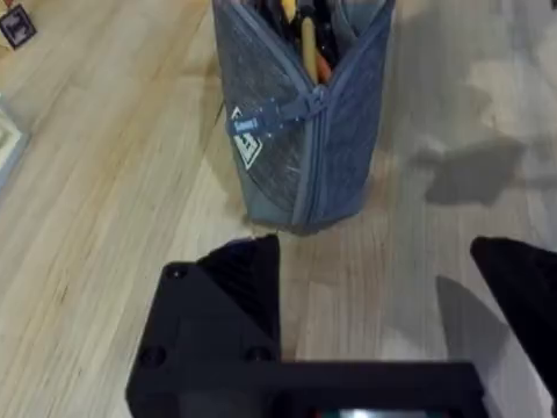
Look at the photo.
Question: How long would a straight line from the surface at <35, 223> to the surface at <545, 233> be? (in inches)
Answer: 13.2 in

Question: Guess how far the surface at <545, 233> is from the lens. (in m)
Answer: 0.270 m

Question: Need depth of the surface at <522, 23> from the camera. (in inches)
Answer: 14.9 in

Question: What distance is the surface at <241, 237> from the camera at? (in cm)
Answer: 27.6 cm

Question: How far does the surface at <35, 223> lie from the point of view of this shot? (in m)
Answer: 0.286 m

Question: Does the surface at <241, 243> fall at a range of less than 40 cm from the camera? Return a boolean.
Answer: true

